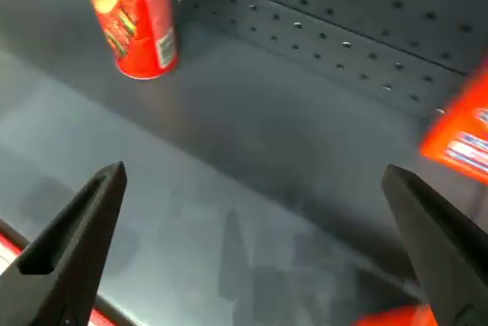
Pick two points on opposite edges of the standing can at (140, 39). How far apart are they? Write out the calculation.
True size: about 6.7 cm
Opposite edges: (106, 39), (177, 39)
Apparent size = 177 - 106 = 71 px
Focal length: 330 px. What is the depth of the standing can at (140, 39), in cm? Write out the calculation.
Distance = focal length * true size / apparent size = 330 * 6.7 / 71 = 31.1 cm
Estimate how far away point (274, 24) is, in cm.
34.5
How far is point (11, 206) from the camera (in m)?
0.29
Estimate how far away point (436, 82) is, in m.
0.29
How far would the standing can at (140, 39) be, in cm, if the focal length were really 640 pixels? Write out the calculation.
Distance = focal length * true size / apparent size = 640 * 6.7 / 71 = 60.4 cm
